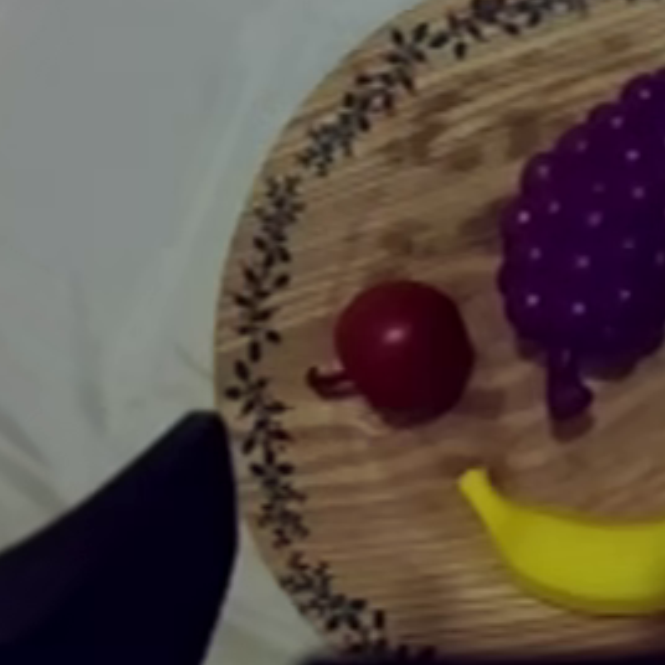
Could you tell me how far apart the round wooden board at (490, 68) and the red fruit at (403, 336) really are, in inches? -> I'd say 5.0 inches.
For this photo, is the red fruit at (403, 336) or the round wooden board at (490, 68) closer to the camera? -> Closer: the red fruit
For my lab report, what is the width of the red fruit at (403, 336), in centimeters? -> Maybe 5.4 centimeters.
